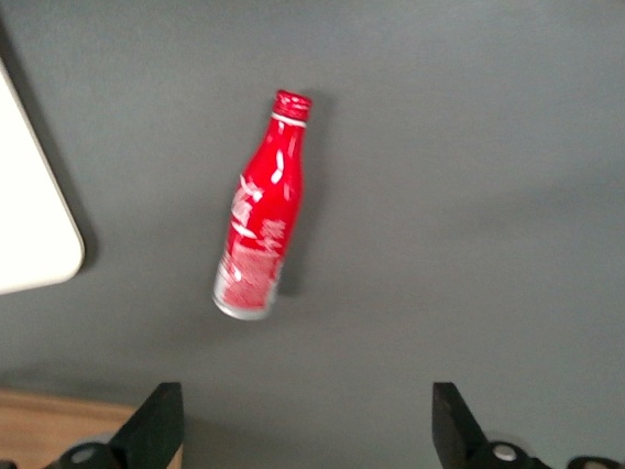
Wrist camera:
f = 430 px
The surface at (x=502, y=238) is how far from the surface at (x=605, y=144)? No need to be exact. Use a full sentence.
The actual distance between the surface at (x=605, y=144) and the surface at (x=502, y=238) is close to 0.11 meters.
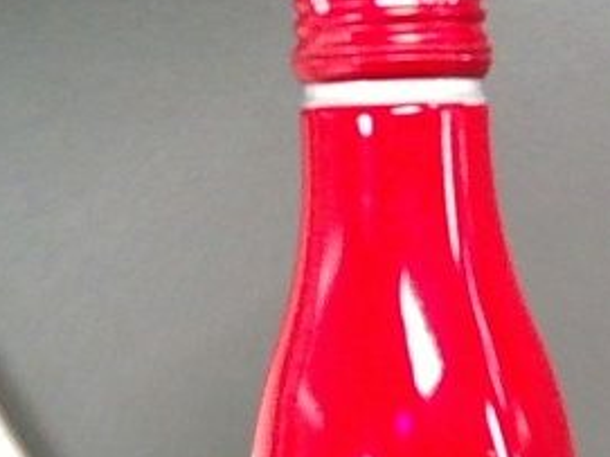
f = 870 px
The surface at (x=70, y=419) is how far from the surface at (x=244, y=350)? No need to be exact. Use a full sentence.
The actual distance between the surface at (x=244, y=350) and the surface at (x=70, y=419) is close to 0.08 meters.
